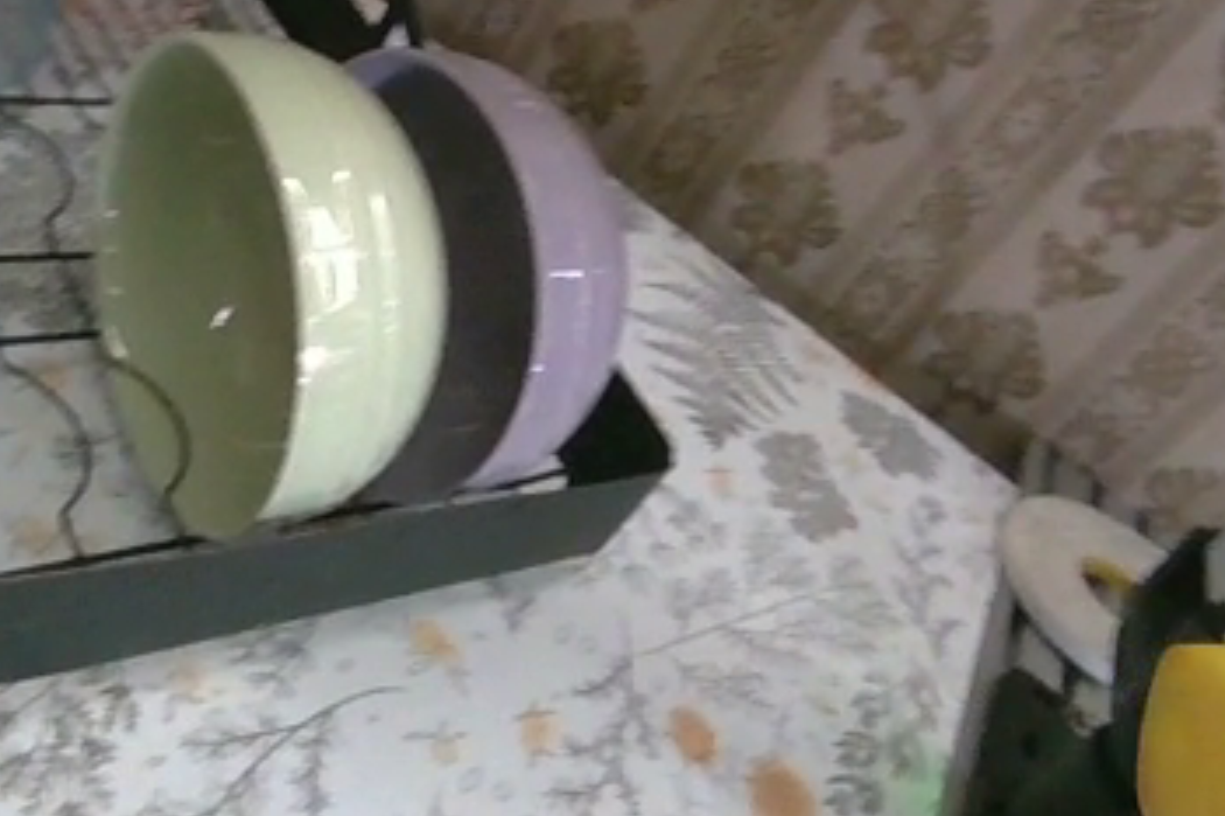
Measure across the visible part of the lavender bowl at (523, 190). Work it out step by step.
Actual size ≈ 13.4 cm
Opposite edges: (482, 62), (507, 482)
Apparent size = √((507 − 482)² + (482 − 62)²) = 421 px
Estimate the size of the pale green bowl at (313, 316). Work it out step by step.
Actual size ≈ 13.5 cm
Opposite edges: (271, 40), (271, 520)
Apparent size = 520 − 40 = 480 px
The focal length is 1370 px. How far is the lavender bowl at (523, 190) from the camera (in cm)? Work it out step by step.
Distance = focal length × actual size ÷ apparent size = 1370 × 13.4 ÷ 421 = 43.6 cm
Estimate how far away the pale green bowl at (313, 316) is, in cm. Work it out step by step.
Distance = focal length × actual size ÷ apparent size = 1370 × 13.5 ÷ 480 = 38.5 cm
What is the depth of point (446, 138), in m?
0.435
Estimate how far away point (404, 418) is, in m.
0.390
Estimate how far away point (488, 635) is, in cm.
48.8
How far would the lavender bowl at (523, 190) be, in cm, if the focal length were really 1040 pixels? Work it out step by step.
Distance = focal length × actual size ÷ apparent size = 1040 × 13.4 ÷ 421 = 33.1 cm
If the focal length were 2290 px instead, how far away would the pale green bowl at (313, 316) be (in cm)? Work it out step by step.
Distance = focal length × actual size ÷ apparent size = 2290 × 13.5 ÷ 480 = 64.4 cm
